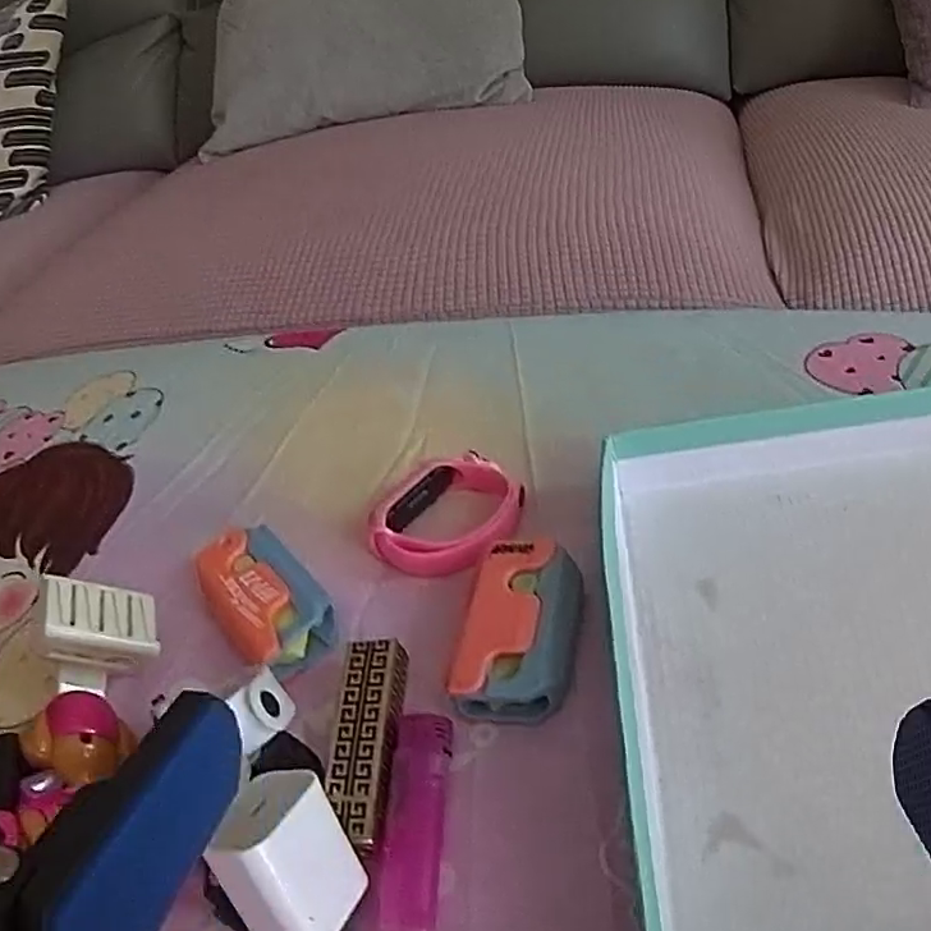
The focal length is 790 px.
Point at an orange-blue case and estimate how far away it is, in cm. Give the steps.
Pixel: (514, 634)
Endpoints: (465, 615), (575, 648)
Size in pixels = sqrt((575 - 465)^2 + (648 - 615)^2) = 115 px
Actual size ≈ 4.1 cm
Distance = focal length * actual size / size in pixels = 790 * 4.1 / 115 = 28.2 cm
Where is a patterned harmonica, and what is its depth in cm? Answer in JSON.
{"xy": [366, 756], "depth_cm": 24.7}
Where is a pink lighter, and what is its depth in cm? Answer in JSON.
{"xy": [417, 825], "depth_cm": 23.2}
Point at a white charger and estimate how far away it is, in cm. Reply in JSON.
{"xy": [289, 860], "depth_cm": 18.8}
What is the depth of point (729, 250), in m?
0.54
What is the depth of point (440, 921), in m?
0.21
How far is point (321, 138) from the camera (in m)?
0.79
